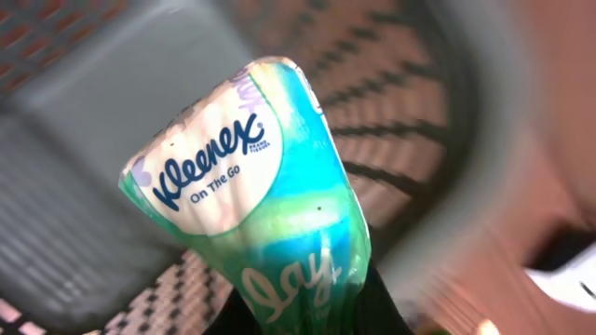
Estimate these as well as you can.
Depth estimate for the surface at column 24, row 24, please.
Approx. 23.4 centimetres

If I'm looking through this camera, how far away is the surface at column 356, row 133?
Approx. 24.9 centimetres

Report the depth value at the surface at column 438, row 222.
Approx. 14.4 centimetres

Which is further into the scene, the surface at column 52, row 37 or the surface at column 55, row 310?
The surface at column 55, row 310

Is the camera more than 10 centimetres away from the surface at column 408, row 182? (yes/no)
Yes

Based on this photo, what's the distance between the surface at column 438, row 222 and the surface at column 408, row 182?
Approx. 3.7 centimetres

